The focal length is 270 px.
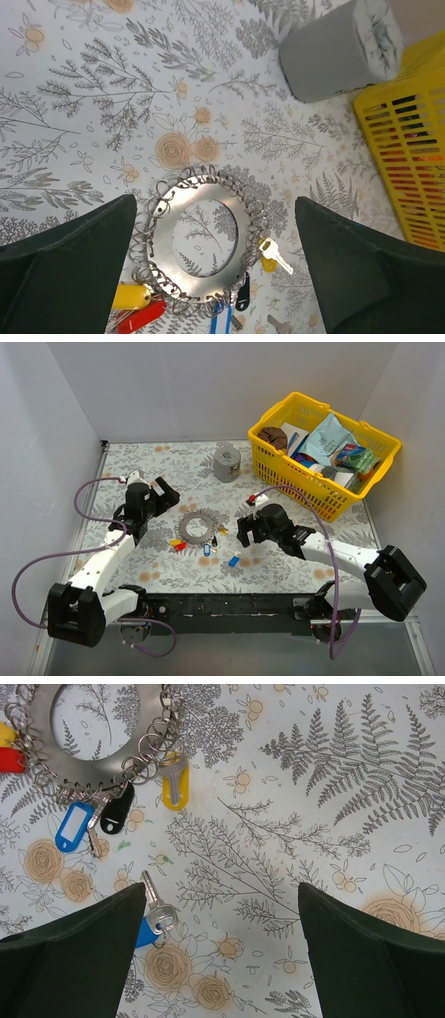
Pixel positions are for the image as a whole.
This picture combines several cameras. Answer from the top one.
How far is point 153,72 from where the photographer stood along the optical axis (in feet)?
0.930

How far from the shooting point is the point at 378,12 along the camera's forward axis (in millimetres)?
316

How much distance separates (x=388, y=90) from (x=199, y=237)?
13.91 inches

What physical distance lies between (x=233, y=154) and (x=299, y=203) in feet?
0.639

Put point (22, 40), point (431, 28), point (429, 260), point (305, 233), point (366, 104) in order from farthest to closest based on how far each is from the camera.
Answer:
1. point (431, 28)
2. point (366, 104)
3. point (22, 40)
4. point (305, 233)
5. point (429, 260)

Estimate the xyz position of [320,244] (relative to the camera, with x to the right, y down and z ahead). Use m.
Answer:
(0.043, 0.031, 0.113)

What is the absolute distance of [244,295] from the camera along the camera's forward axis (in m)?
0.330

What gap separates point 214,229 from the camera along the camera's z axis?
31.5 centimetres

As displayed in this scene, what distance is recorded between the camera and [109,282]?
0.117 metres

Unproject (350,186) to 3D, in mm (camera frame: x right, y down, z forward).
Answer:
(226, 28, 460)

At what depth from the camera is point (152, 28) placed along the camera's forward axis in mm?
285

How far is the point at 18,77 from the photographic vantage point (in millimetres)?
221

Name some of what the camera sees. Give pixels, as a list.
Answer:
- ring (161, 240)

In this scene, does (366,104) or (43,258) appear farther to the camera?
(366,104)

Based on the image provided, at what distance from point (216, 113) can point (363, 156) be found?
31.1 cm

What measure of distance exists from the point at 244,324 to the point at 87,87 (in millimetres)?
317

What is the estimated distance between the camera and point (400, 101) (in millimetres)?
403

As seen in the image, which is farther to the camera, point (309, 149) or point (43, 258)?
point (309, 149)
